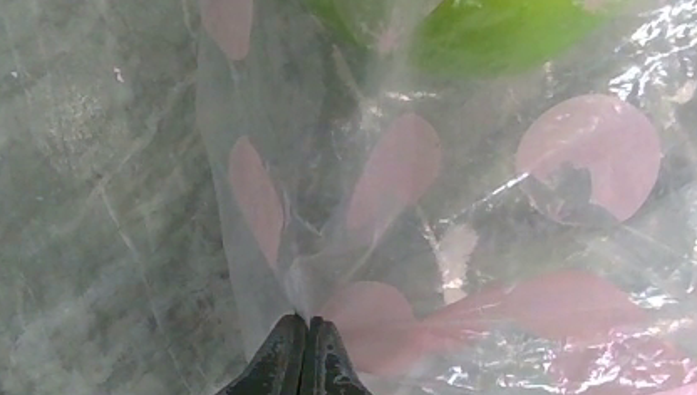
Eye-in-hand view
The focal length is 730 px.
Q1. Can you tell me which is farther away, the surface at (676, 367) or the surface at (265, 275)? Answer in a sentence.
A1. The surface at (676, 367) is deeper.

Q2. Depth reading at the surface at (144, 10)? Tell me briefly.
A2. 0.170 m from the camera.

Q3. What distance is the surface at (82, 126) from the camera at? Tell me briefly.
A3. 0.170 m.

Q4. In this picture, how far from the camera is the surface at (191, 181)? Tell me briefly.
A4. Depth: 0.177 m.

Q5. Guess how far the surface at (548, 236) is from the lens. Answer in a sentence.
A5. It's 0.196 m away.

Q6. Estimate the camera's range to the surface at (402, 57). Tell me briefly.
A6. Roughly 0.167 m.

